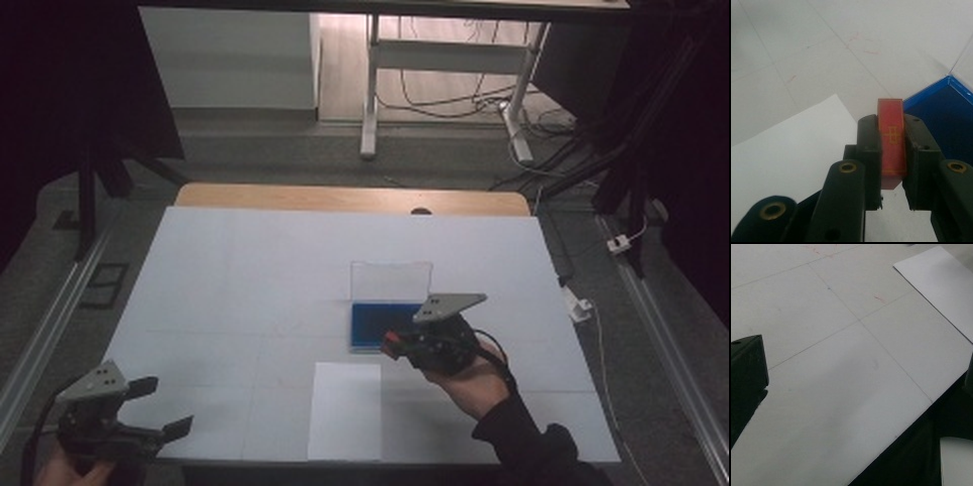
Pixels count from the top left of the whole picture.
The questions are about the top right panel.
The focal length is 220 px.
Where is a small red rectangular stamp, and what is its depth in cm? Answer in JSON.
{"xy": [892, 141], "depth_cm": 9.0}
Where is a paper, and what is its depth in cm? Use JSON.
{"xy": [787, 151], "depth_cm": 21.0}
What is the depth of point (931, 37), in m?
0.281
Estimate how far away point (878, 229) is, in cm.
16.9
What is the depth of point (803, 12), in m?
0.332
